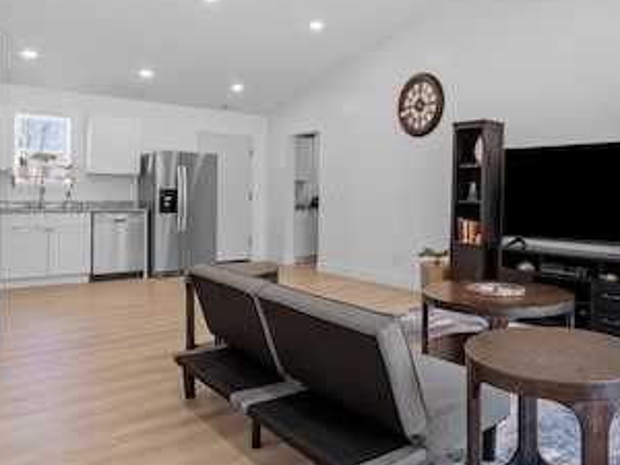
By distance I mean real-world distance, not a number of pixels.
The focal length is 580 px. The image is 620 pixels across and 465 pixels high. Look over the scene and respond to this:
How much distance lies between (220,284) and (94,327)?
2542 millimetres

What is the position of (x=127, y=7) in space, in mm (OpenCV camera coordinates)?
(-1644, -2098, 5605)

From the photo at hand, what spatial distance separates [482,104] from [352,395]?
406 centimetres

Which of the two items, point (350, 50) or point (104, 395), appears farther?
point (350, 50)

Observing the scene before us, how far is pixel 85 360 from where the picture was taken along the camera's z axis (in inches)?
164

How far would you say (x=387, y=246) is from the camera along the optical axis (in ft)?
21.9

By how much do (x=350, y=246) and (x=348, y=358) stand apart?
5.17 metres

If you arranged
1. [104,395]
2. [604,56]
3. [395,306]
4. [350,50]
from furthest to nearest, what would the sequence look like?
[350,50], [395,306], [604,56], [104,395]

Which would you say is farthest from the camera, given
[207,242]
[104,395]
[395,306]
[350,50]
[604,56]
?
[207,242]

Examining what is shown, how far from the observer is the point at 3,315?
5.64m

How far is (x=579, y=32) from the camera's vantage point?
4.59 meters

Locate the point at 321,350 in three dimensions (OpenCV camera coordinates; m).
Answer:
(0.06, 0.44, 2.25)

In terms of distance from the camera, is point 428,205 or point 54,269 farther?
point 54,269

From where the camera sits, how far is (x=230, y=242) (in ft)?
29.2

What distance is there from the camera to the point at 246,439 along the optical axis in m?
2.85

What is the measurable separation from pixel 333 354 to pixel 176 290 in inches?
192

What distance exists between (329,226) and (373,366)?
563 centimetres

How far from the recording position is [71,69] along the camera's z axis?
6900mm

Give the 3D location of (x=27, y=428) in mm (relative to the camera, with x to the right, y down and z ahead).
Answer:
(-1300, 919, 3106)

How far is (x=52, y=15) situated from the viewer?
5680 mm

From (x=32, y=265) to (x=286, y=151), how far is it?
3.43 meters

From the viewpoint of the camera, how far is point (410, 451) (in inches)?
80.8

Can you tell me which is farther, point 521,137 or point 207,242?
point 207,242
